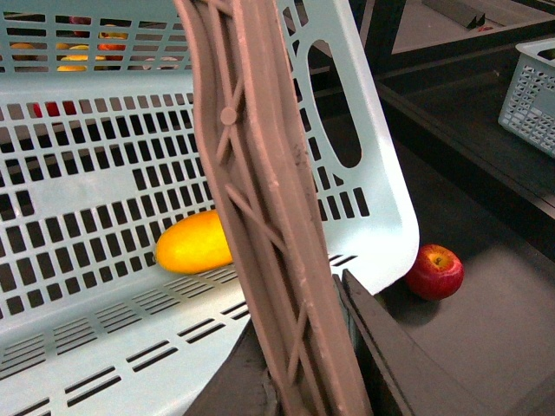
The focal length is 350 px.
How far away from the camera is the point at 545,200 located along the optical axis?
603 mm

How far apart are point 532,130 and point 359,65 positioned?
2.468 ft

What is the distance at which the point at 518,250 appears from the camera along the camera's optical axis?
1.885 ft

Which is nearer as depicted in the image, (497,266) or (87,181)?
(87,181)

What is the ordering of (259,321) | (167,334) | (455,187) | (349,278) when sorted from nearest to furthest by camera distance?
1. (259,321)
2. (349,278)
3. (167,334)
4. (455,187)

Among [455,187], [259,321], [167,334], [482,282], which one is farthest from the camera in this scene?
[455,187]

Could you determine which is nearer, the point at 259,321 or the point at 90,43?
the point at 259,321

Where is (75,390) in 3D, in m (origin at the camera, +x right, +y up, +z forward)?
(-0.098, -0.086, 0.166)

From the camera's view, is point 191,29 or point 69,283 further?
point 69,283

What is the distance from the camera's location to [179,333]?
0.684ft

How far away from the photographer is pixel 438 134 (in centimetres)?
71.3

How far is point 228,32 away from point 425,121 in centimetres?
77.1

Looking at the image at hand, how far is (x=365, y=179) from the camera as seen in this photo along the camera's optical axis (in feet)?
0.922

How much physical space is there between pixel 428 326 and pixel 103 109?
0.477 metres

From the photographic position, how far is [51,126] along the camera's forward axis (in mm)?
310

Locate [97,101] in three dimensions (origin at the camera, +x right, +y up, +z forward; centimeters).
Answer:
(-17.4, 10.8, 33.3)

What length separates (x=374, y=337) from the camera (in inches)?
2.71

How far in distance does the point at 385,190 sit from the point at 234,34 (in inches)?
8.58

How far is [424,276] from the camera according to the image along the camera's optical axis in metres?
0.477

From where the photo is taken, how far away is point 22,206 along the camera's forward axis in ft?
1.006

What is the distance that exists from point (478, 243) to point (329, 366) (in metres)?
0.621

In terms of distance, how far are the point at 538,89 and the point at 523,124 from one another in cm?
7.9

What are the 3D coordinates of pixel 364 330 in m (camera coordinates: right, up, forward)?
(0.018, -0.025, 0.072)
